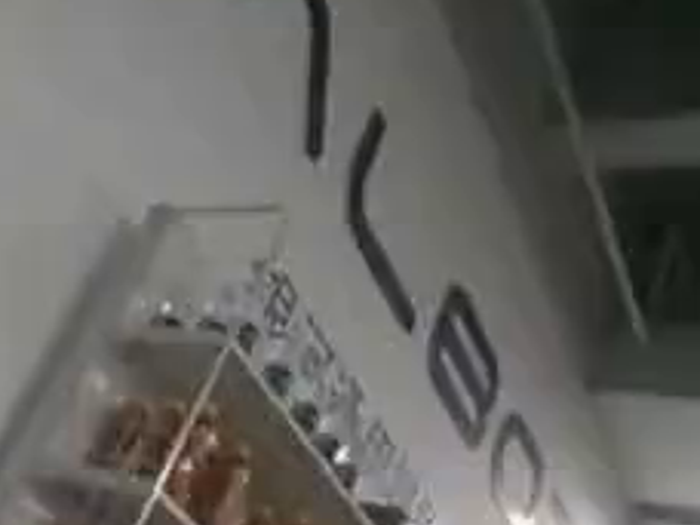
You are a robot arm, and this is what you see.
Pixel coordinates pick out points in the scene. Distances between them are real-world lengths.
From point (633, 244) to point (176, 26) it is 3.2 meters.
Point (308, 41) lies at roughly 2.8 meters from the camera.
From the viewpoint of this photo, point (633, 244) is 5.0 meters away.
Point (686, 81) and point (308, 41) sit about 1.7 meters from each other.
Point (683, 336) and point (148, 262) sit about 3.7 meters from each other.
